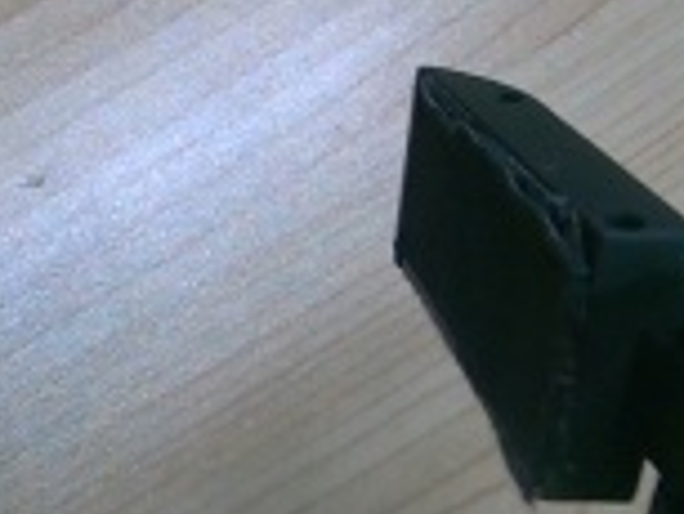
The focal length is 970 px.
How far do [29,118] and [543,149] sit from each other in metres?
0.077

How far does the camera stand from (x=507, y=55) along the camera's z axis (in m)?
0.169

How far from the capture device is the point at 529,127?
0.096m

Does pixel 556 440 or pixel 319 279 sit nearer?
pixel 556 440

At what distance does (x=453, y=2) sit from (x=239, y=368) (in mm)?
76

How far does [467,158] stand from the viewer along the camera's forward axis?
96 mm

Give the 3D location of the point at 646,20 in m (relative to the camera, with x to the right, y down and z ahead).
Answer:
(0.052, -0.042, 0.183)

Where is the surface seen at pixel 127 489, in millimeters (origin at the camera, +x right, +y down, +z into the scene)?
(-27, 29, 123)

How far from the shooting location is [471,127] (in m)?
0.096

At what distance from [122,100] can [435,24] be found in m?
0.056

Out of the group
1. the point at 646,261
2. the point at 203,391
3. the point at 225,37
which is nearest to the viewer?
the point at 646,261

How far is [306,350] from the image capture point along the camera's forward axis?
0.138 metres

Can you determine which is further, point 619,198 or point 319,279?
point 319,279

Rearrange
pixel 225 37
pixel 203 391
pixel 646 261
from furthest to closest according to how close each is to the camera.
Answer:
1. pixel 225 37
2. pixel 203 391
3. pixel 646 261

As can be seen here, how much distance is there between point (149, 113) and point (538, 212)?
0.245 ft

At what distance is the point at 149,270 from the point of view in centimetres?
13.4

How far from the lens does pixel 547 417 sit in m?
0.087

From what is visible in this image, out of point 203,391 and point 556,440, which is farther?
point 203,391

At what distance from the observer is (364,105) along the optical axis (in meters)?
0.156

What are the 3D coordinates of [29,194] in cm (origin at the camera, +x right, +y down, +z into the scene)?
(-4.4, -0.9, 13.1)

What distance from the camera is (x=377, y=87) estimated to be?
158 millimetres

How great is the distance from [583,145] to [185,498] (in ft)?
0.218
